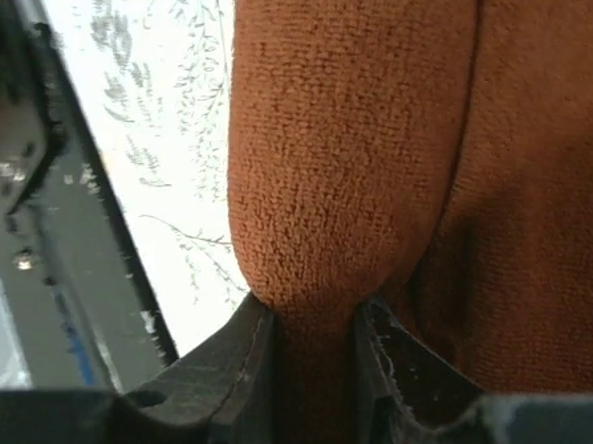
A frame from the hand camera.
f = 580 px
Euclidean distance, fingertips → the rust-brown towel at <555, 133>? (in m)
The distance separating the rust-brown towel at <555, 133> from the fingertips is 0.068 m.
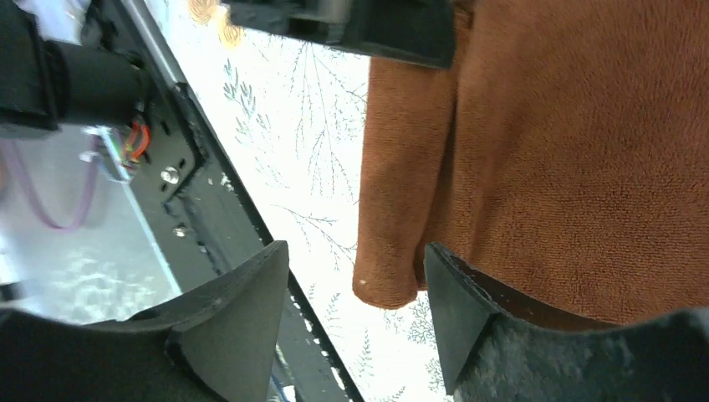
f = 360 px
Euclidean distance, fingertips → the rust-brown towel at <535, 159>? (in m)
The distance separating the rust-brown towel at <535, 159> from the fingertips is 0.091 m.
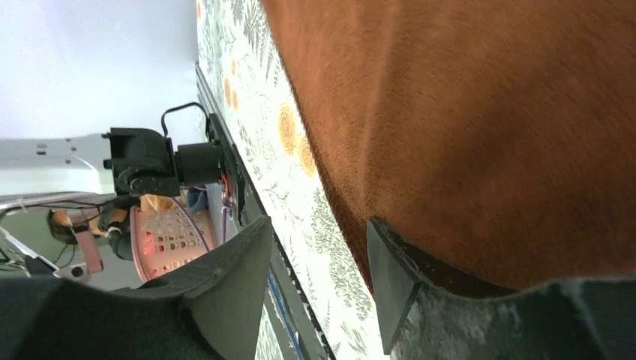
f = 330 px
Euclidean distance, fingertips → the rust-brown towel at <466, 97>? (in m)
The distance separating the rust-brown towel at <466, 97> from the fingertips is 0.081 m.
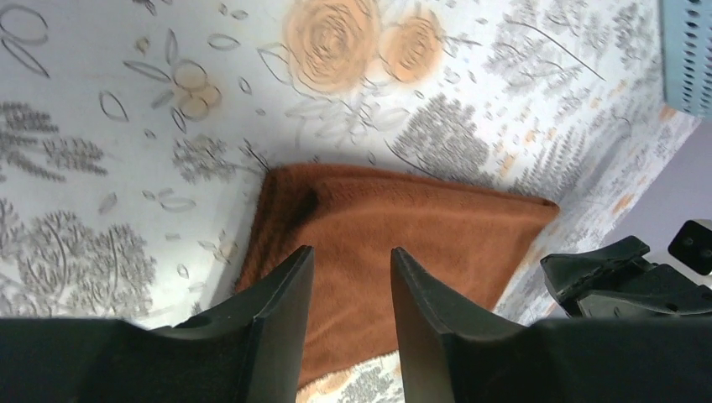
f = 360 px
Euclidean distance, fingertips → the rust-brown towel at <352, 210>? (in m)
The distance separating the rust-brown towel at <352, 210> from the fingertips is 0.023 m.
